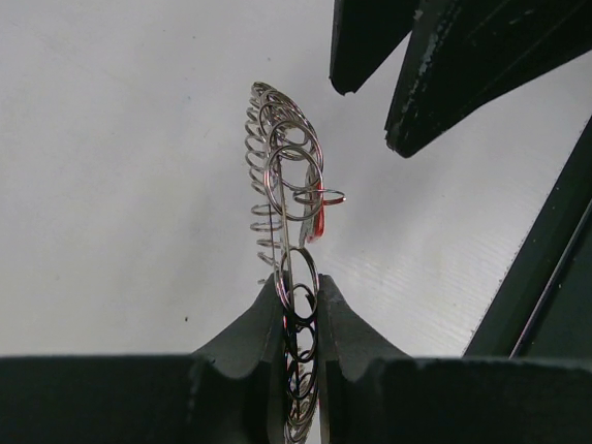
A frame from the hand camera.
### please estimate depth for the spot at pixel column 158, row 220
about 33.5 cm

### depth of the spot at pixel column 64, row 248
about 33.6 cm

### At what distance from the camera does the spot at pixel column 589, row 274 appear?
about 29.9 cm

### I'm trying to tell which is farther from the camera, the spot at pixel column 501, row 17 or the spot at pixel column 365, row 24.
the spot at pixel column 365, row 24

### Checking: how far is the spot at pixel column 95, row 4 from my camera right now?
about 38.4 cm

